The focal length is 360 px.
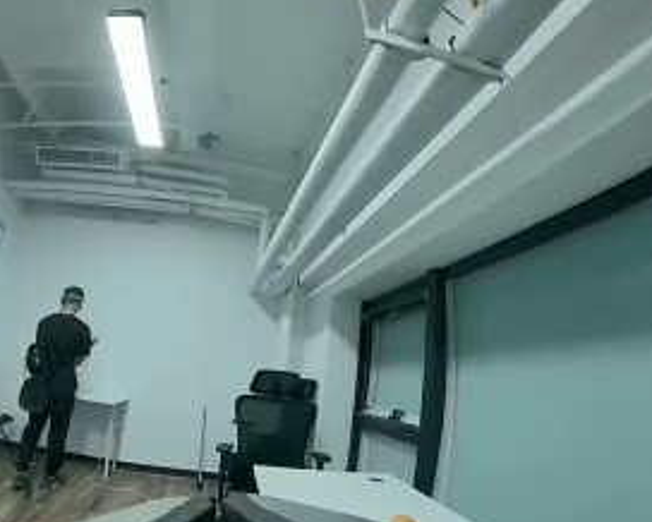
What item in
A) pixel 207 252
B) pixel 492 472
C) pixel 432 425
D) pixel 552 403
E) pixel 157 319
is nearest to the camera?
pixel 552 403

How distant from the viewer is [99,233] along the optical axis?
11.291ft

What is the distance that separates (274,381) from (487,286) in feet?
4.725

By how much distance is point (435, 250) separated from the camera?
70.40 inches

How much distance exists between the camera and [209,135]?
9.231ft

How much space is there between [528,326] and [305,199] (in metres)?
1.157

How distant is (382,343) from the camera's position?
2695mm

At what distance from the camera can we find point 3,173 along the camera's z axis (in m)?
2.774

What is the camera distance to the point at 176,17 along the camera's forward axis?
2.103 m

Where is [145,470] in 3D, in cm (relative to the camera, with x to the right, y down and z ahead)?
(-173.7, 210.3, 291.3)

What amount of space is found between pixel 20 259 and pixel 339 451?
3.741 metres

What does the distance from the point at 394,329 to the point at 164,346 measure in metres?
2.287

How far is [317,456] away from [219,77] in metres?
2.780

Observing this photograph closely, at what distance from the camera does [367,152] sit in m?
1.557

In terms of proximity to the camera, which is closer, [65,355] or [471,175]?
[471,175]

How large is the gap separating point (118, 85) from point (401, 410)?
3.305 meters

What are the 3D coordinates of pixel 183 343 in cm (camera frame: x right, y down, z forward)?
(-143.9, 83.6, 342.0)

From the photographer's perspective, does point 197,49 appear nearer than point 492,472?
No

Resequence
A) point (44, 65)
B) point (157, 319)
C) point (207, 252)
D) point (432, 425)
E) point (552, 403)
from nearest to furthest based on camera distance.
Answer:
point (552, 403) → point (432, 425) → point (44, 65) → point (157, 319) → point (207, 252)

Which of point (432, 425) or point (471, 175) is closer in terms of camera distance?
point (471, 175)

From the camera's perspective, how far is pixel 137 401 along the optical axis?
3.098 metres

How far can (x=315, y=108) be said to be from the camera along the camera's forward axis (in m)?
3.016

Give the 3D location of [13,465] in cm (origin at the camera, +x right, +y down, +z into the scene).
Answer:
(-270.9, 179.7, 209.1)
